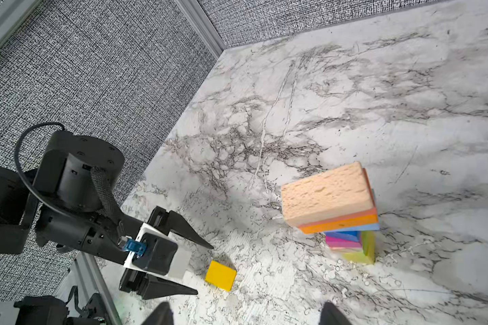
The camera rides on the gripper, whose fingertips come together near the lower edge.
(1) How far apart sideways are the gripper tips and the plain plank, and in what direction? A rough figure will do.
Solution: Right by 2 inches.
(2) Which side would I find the yellow block on relative to my fingers, left or right?
Solution: Left.
(3) Could you estimate how far the plain plank is from the camera? A rough figure will do.
Solution: About 6 inches.
